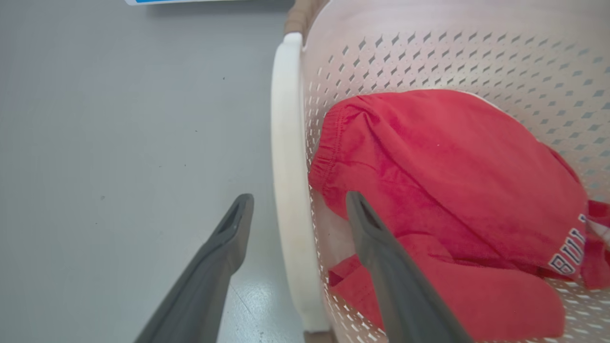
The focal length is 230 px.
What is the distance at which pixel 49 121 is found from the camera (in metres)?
0.26

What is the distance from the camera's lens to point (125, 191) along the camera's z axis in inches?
9.66

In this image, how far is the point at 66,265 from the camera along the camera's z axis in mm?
223

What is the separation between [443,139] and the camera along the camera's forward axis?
0.17 meters

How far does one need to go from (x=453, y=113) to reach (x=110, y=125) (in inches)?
13.56

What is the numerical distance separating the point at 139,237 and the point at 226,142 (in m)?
0.13

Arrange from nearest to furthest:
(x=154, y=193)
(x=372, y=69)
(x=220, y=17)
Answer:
1. (x=372, y=69)
2. (x=154, y=193)
3. (x=220, y=17)

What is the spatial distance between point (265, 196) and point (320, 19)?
166 millimetres

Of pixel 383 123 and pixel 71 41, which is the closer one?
pixel 383 123

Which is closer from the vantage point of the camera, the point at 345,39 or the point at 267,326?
the point at 345,39

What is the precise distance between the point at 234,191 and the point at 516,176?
0.24 meters

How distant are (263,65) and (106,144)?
0.20 metres

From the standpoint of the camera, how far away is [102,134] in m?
0.26

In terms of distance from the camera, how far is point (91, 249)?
229 mm

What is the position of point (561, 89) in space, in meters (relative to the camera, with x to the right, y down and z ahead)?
(0.234, -0.076, 0.204)

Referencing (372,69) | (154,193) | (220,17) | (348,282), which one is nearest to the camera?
(348,282)

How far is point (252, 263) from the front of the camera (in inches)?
9.09

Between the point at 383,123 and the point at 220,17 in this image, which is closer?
the point at 383,123

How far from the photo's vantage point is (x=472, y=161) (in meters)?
0.16

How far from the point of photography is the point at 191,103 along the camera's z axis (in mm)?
275

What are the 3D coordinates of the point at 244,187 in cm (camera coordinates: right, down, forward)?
(-6.5, 1.8, 25.0)

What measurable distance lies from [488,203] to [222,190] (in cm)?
23.2

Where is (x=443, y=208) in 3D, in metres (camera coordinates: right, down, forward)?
(0.094, 0.025, 0.157)
